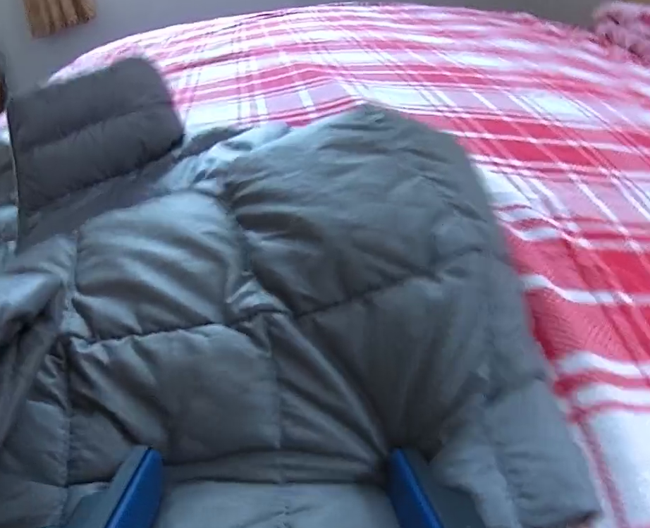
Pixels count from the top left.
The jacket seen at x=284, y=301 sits 12.5 cm from the camera.
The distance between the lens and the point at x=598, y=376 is 13.1 cm.
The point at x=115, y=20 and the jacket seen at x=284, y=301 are 206.5 cm apart.
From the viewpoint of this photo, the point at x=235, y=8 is 165.7 cm away.
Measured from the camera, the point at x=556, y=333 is 14.5 cm away.
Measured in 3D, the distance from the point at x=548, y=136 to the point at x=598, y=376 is 22.8 cm.
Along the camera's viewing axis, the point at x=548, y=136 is 29.6 cm out.
